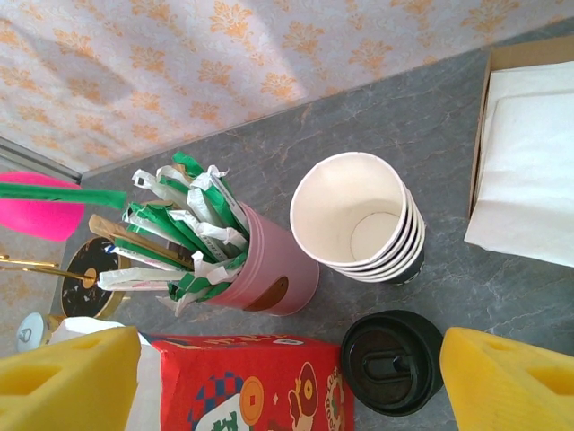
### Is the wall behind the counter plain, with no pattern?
No, it has a floral pattern.

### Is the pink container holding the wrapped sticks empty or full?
Full

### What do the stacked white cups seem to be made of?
They seem to be made of paper.

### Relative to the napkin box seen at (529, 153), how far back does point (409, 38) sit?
98 mm

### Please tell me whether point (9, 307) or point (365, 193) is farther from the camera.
point (9, 307)

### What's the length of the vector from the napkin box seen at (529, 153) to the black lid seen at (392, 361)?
247 mm

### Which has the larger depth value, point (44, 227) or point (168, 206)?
point (44, 227)

